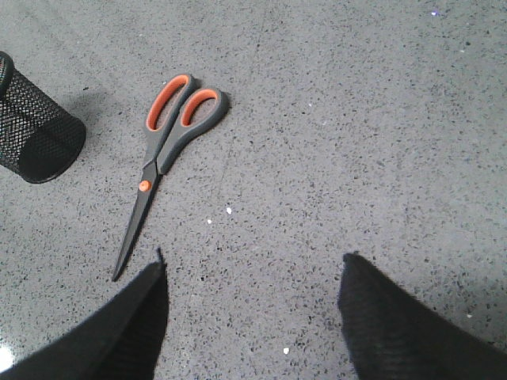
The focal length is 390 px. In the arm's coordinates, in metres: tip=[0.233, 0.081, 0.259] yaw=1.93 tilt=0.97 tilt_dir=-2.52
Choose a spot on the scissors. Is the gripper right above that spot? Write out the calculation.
Scissors: at (168, 138)
Spot straight below the gripper: (347, 351)
Gap right in the image ≈ -0.126 m
Gap up in the image ≈ 0.182 m
Image right, in the arm's axes = (cos(yaw), sin(yaw)) = (cos(1.93), sin(1.93)) = (-0.352, 0.936)
Image up, in the arm's axes = (-sin(yaw), cos(yaw)) = (-0.936, -0.352)
Move = gap right · image right + gap up · image up = -0.126 · (-0.352, 0.936) + 0.182 · (-0.936, -0.352) = (-0.126, -0.182) m
New position = tip + move = (0.233, 0.081) + (-0.126, -0.182) = (0.107, -0.101) m
Length of the move = √((-0.126)² + (-0.182)²) = 0.221 m
Lined up (within 0.02 m)? 0.221 ≥ 0.02, so no
